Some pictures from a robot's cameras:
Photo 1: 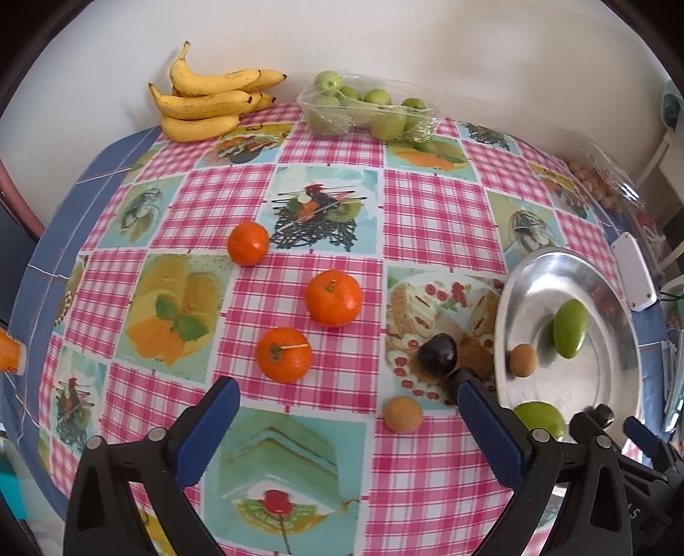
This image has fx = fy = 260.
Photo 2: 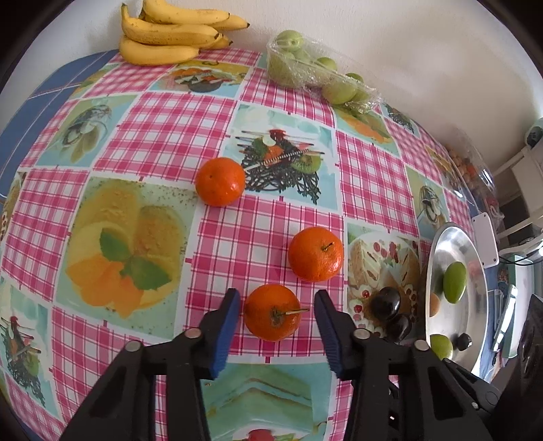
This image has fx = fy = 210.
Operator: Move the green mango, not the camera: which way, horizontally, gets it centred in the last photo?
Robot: left
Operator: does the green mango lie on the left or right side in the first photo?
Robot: right
